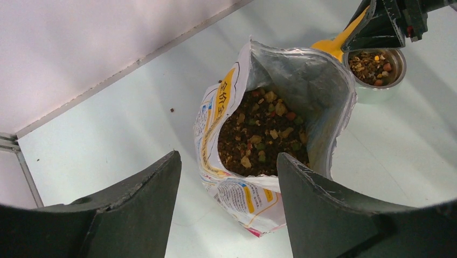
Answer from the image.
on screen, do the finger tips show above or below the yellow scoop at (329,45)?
The finger tips appear below the yellow scoop at (329,45) in the frame.
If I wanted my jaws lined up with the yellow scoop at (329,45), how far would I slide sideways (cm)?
Estimate: 16.4 cm right.
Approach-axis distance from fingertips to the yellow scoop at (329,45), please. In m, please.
Estimated 0.260 m.
